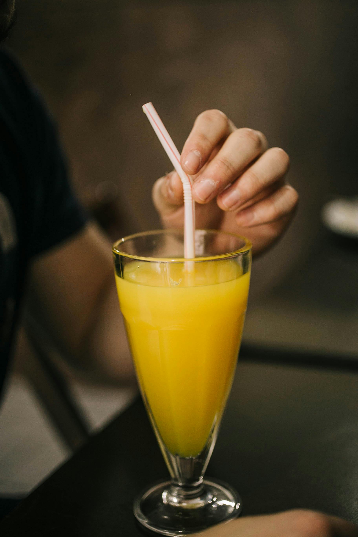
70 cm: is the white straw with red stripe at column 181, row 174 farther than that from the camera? No.
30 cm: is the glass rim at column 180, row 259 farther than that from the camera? Yes.
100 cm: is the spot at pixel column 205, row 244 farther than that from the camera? No.
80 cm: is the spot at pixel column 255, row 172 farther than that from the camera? No.
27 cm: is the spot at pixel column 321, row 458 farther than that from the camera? Yes.
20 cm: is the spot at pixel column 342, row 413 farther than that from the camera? Yes.
